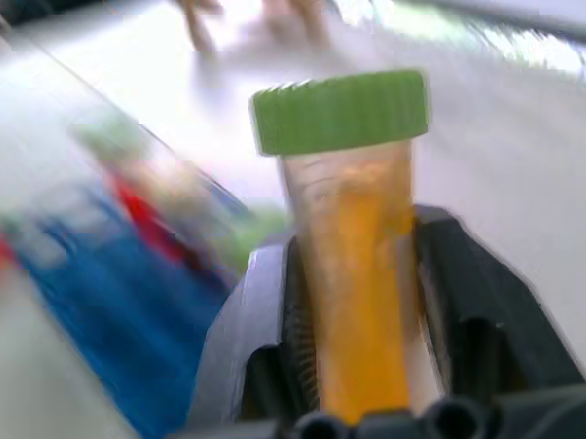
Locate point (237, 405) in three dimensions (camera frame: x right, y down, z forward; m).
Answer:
(-0.007, 0.025, 0.061)

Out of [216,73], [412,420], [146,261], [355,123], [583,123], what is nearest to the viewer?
[412,420]

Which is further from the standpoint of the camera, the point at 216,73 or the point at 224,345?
the point at 216,73

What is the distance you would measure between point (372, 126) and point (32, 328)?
279 mm

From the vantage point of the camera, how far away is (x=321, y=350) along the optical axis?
0.292 ft

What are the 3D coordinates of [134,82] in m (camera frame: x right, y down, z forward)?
(-0.187, -0.163, 0.539)

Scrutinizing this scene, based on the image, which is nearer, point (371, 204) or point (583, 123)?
point (371, 204)

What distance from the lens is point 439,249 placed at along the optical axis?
7.7 centimetres

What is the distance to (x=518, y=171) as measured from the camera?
0.36 metres

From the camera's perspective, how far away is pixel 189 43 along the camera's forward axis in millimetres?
602

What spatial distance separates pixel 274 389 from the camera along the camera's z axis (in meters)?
0.07

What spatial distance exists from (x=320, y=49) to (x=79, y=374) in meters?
0.46

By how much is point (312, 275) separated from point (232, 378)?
0.03 meters

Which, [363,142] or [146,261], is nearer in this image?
[363,142]

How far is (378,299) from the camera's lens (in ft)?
0.28

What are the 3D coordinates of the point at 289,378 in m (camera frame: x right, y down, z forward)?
(0.000, 0.023, 0.066)

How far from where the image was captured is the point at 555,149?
376mm

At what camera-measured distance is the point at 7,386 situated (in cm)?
25.3

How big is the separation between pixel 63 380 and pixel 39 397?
1.3 centimetres

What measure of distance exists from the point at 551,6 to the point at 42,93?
2.099 ft

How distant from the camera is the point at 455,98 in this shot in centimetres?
44.4

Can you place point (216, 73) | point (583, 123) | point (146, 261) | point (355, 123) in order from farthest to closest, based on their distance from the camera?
point (216, 73)
point (583, 123)
point (146, 261)
point (355, 123)

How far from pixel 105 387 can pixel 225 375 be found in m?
0.21
